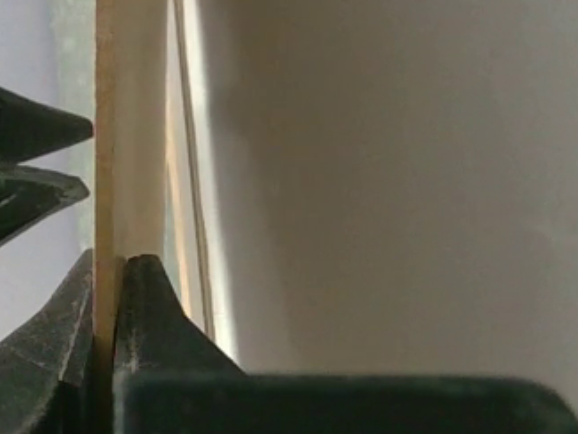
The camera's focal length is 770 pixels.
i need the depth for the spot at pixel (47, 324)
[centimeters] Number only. 9.9
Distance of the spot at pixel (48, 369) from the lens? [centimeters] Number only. 8.4
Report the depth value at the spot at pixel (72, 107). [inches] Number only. 32.1
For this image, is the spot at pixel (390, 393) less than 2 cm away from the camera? nope
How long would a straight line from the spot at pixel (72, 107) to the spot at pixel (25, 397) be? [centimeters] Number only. 78.1
